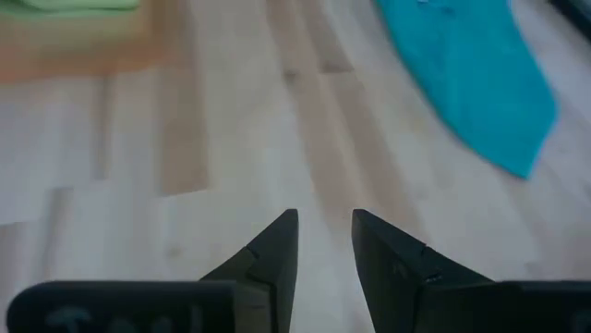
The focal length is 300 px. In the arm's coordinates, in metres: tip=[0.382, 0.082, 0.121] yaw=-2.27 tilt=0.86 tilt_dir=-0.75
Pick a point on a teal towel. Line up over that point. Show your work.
Teal towel: at (472, 75)
Spot straight below the gripper: (300, 277)
Error right in the image ≈ 0.198 m
Error up in the image ≈ 0.223 m
Image right, in the arm's axes = (cos(yaw), sin(yaw)) = (cos(-2.27), sin(-2.27)) = (-0.644, -0.765)
Image up, in the arm's axes = (-sin(yaw), cos(yaw)) = (0.765, -0.644)
Move = error right × image right + error up × image up = 0.198 × (-0.644, -0.765) + 0.223 × (0.765, -0.644) = (0.043, -0.295) m
New position = tip + move = (0.382, 0.082) + (0.043, -0.295) = (0.425, -0.213) m
Length of the move = √(0.043² + (-0.295)²) = 0.298 m
Lined up before the move (within 0.02 m)? 0.298 ≥ 0.02, so no
